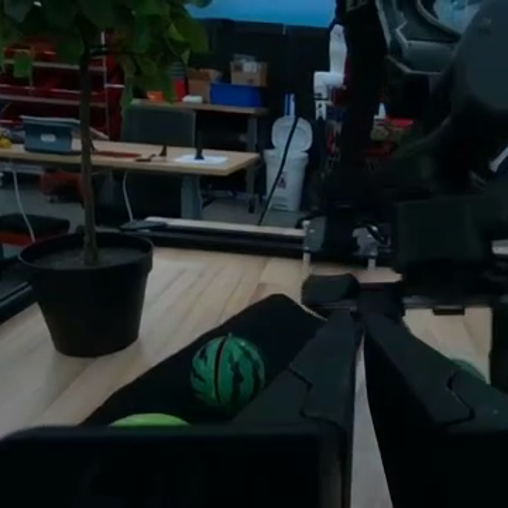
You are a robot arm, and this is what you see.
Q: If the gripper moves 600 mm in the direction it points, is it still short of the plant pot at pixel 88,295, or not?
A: no
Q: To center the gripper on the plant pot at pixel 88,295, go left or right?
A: I'm going with left.
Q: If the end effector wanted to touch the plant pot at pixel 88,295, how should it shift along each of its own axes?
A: It's 230 mm left, 124 mm down and 294 mm forward in the gripper's frame.
